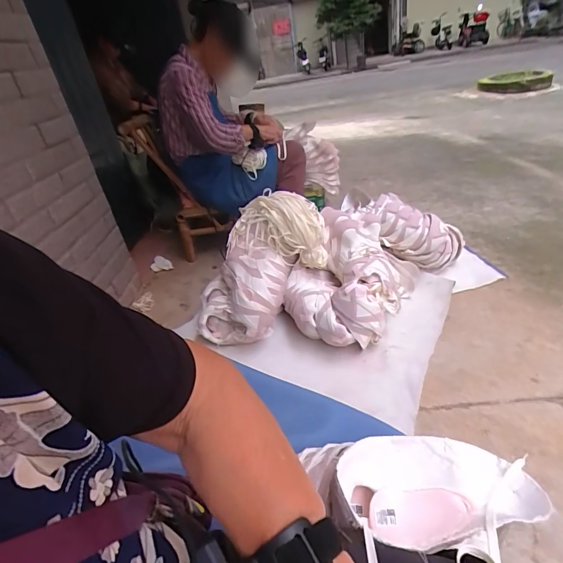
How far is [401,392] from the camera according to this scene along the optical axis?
0.913 metres

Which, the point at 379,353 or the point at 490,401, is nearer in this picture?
the point at 490,401

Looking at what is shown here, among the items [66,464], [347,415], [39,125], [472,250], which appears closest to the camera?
[66,464]

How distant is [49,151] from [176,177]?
0.488 m

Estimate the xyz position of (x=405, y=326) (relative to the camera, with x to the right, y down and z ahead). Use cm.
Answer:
(36.8, 13.3, 111.2)

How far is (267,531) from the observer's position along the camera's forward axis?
23.9 cm

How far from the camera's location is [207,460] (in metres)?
0.258

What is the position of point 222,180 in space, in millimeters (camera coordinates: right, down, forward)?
(-220, -376, 1389)

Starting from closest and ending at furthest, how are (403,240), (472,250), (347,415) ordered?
(347,415)
(403,240)
(472,250)

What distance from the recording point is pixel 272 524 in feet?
0.786

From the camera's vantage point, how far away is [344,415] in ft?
2.758

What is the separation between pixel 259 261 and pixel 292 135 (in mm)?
661

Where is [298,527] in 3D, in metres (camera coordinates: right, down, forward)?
(0.011, 0.155, 0.236)

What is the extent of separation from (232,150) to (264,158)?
150mm

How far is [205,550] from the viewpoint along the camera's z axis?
0.240 metres

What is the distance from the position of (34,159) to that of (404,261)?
1.128 meters

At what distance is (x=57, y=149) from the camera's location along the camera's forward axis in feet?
3.316

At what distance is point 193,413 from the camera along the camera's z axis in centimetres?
26.7

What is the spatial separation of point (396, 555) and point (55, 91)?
1.276 metres

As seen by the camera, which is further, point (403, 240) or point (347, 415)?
point (403, 240)

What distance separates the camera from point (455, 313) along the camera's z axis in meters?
1.192

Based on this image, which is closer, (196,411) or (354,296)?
(196,411)

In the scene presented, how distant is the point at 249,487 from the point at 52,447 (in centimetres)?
12.3
